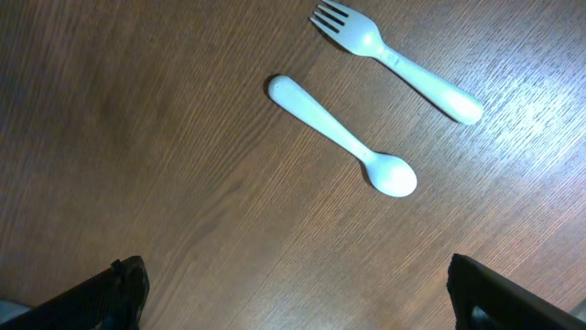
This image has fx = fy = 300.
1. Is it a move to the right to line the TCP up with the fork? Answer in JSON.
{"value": true}
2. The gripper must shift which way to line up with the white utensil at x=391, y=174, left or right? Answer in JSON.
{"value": "right"}
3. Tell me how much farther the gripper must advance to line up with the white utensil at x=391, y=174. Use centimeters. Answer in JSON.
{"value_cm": 16.0}
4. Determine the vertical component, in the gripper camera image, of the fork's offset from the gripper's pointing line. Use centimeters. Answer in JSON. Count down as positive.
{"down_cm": -7.0}
